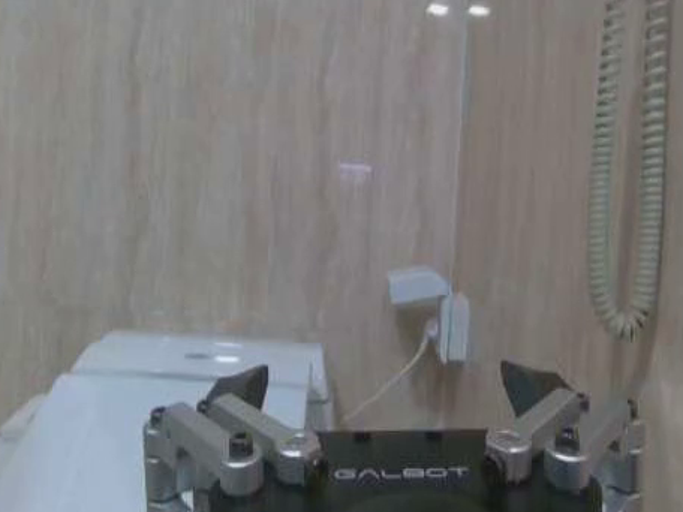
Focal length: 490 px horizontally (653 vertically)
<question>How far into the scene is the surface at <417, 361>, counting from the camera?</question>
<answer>Approximately 98.9 cm.</answer>
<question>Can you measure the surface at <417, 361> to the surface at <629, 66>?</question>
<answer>I'd say 66.0 cm.</answer>
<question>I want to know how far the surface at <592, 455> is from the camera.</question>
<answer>Looks like 13.4 cm.</answer>
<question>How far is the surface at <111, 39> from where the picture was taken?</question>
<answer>97.9 cm, roughly.</answer>
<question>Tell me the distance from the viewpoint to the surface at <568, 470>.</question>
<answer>12.9 cm.</answer>
